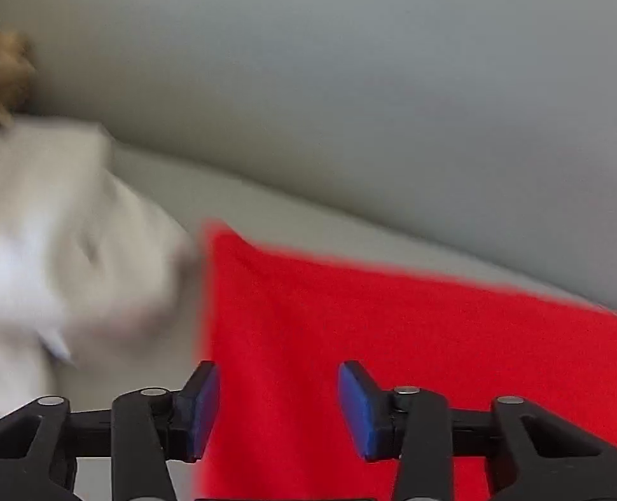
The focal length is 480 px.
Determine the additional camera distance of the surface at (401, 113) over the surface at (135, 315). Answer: 5 inches
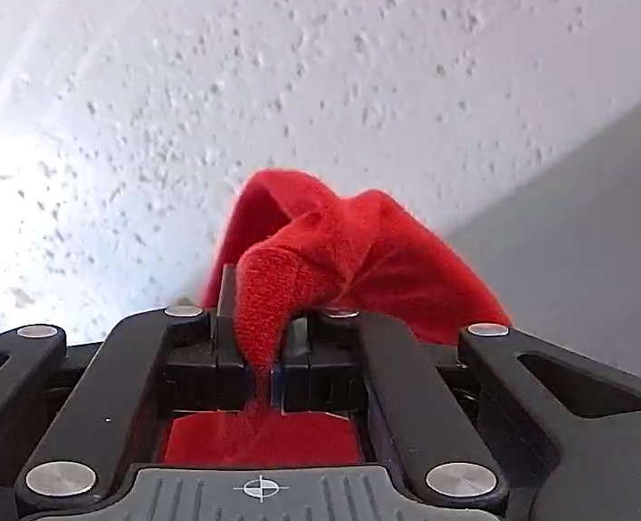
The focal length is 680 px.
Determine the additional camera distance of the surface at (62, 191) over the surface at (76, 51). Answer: 8 inches
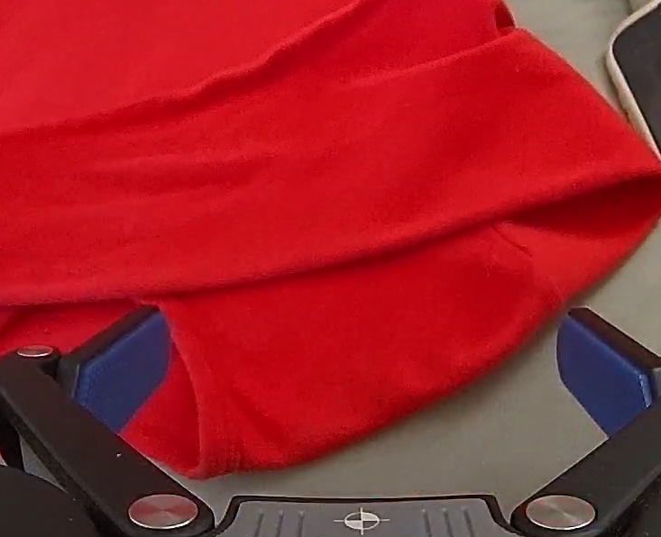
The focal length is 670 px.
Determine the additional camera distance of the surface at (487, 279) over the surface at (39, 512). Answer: 6 inches
